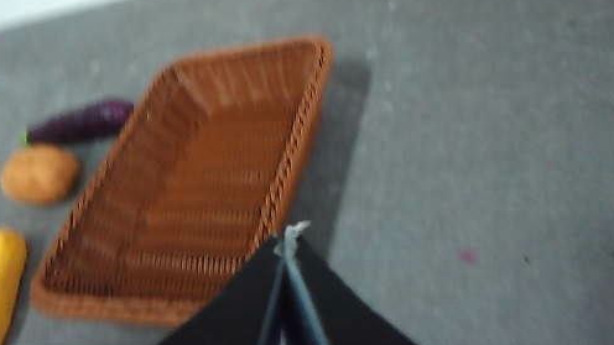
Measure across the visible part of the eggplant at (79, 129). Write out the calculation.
Physical size ~ 3.5 cm
Opposite edges: (74, 110), (83, 140)
Size in pixels = sqrt((83 - 74)**2 + (140 - 110)**2) = 31 px
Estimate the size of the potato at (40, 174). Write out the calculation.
Physical size ~ 7.3 cm
Opposite edges: (5, 163), (73, 186)
Size in pixels = sqrt((73 - 5)**2 + (186 - 163)**2) = 72 px
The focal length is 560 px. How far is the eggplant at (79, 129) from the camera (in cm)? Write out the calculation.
Depth = focal length * physical size / size in pixels = 560 * 3.5 / 31 = 63.2 cm
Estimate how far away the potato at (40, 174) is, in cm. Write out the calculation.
Depth = focal length * physical size / size in pixels = 560 * 7.3 / 72 = 56.8 cm
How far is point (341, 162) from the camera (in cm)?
48.0
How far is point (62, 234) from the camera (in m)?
0.449
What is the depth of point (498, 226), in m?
0.385
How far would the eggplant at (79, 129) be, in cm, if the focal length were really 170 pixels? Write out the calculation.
Depth = focal length * physical size / size in pixels = 170 * 3.5 / 31 = 19.2 cm
